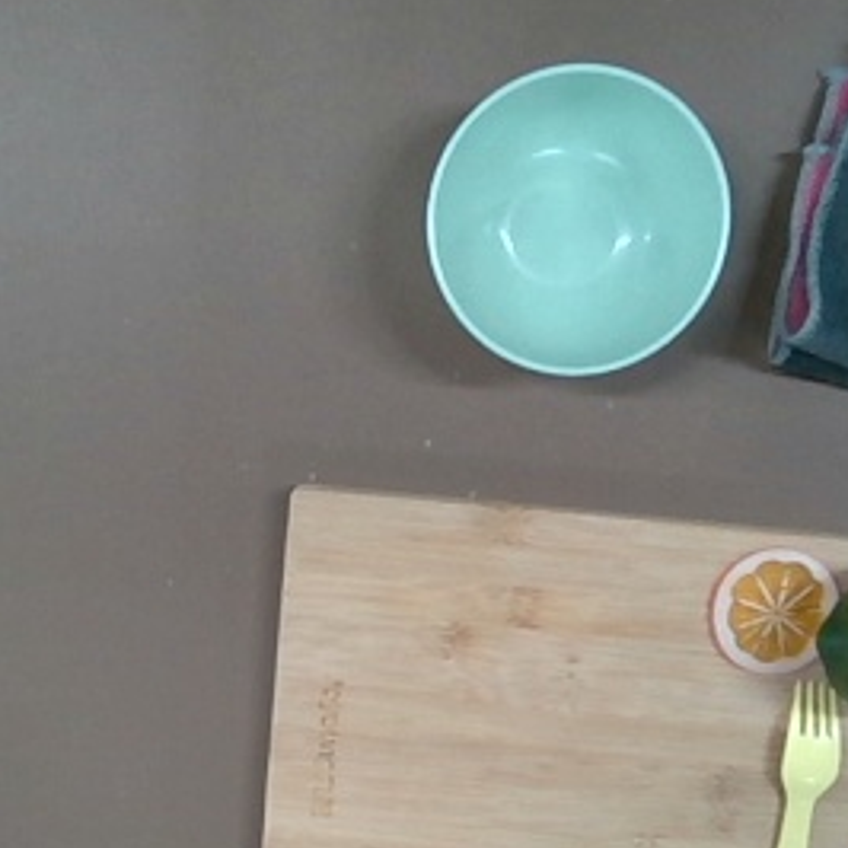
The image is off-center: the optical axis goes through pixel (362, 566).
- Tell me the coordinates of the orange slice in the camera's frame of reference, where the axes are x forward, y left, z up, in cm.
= [54.9, -18.2, -2.0]
